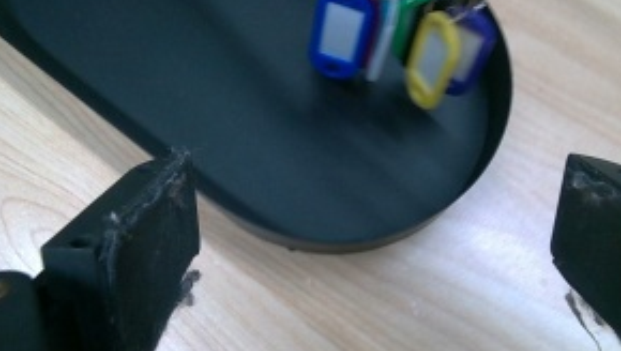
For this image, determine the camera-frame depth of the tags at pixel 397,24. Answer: 18.7 cm
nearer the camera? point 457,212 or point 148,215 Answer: point 148,215
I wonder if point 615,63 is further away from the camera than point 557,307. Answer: yes
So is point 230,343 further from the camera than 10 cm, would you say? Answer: yes
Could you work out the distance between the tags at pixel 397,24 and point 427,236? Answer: 9.3 cm
